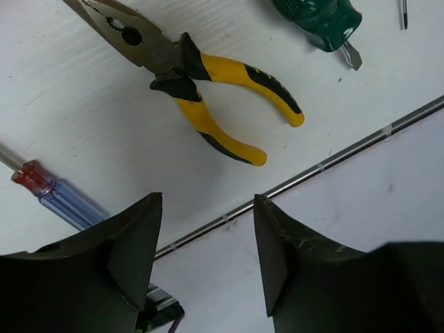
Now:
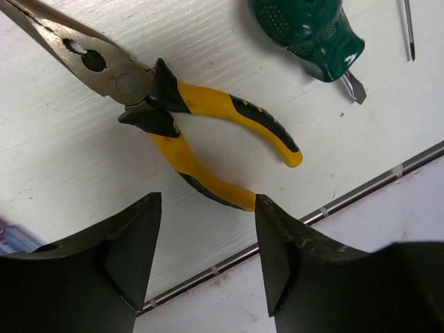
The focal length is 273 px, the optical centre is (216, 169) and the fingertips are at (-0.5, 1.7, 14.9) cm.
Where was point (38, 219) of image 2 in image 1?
[80, 174]
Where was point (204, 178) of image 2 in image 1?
[220, 136]
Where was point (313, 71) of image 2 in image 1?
[316, 42]
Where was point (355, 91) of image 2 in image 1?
[352, 58]
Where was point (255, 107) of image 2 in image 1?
[265, 74]
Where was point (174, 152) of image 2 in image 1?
[195, 114]
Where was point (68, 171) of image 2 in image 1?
[105, 131]
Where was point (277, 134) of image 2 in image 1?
[284, 98]
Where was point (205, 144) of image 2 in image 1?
[222, 107]
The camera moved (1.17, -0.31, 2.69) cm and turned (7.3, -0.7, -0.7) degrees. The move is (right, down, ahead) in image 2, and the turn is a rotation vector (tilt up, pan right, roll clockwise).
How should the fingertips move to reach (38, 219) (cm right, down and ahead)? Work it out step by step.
Match in image 1: (80, 174)
Lens distortion: small
Without the rotation = (80, 174) rotated by (-7.3, 0.7, 0.7) degrees = (83, 207)
Parallax in x = 83 - 38 = 45 px
Pixels from centre = 83 - 216 = -133 px
Depth = (focal length * move right - pixels from centre * move ahead) / parallax = (273 * 1.17 - (-133) * 2.69) / 45 = (319.41 - (-357.77)) / 45 = 677.18 / 45 = 15.0 cm
Right of the camera = (x - centre x) * depth / focal length = (38 - 216) * 15.0 / 273 = -9.8 cm
Down from the camera = (y - centre y) * depth / focal length = (219 - 169) * 15.0 / 273 = 2.7 cm
Offset = (right, down, depth) - fingertips = (-9.8, 2.7, 15.0) - (-0.5, 1.7, 14.9) = (-9.3, 1.0, 0.1) cm
If I closed now, would that point be between the fingertips? no
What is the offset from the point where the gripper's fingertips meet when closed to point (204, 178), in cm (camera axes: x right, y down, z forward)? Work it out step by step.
Match in image 1: (220, 136)
Lens distortion: small
Without the rotation = (220, 136) rotated by (-7.3, 0.7, 0.7) degrees = (223, 171)
Parallax in x = 223 - 204 = 19 px
Pixels from centre = 223 - 216 = 7 px
Depth = (focal length * move right - pixels from centre * move ahead) / parallax = (273 * 1.17 - 7 * 2.69) / 19 = (319.41 - 18.83) / 19 = 300.58 / 19 = 15.8 cm
Right of the camera = (x - centre x) * depth / focal length = (204 - 216) * 15.8 / 273 = -0.7 cm
Down from the camera = (y - centre y) * depth / focal length = (178 - 169) * 15.8 / 273 = 0.5 cm
Offset = (right, down, depth) - fingertips = (-0.7, 0.5, 15.8) - (-0.5, 1.7, 14.9) = (-0.2, -1.2, 0.9) cm
If I closed now, would that point be between the fingertips? maybe
